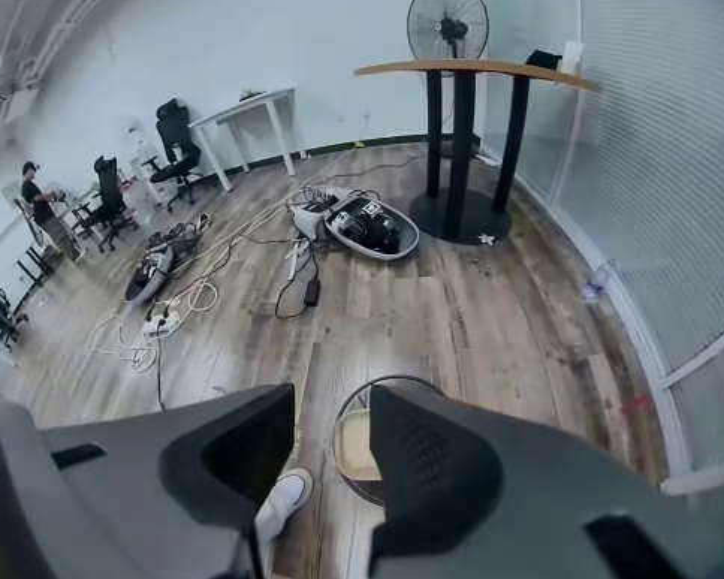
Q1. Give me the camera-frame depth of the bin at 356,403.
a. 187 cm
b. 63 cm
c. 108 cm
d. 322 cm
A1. b

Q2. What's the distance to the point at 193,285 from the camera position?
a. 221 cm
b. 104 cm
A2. b

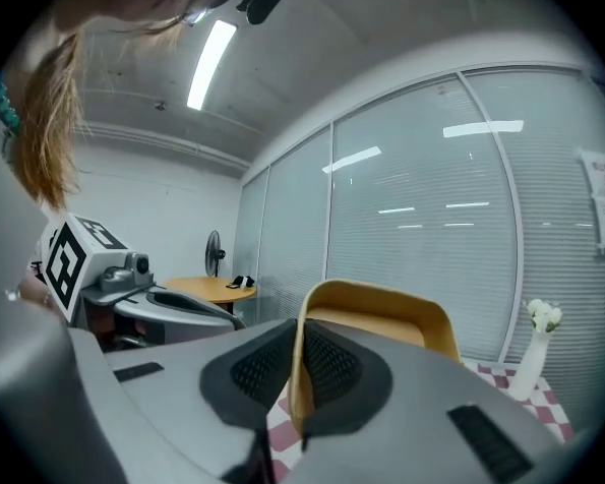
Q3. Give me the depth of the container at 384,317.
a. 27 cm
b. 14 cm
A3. b

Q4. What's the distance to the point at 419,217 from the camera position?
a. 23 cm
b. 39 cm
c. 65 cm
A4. c

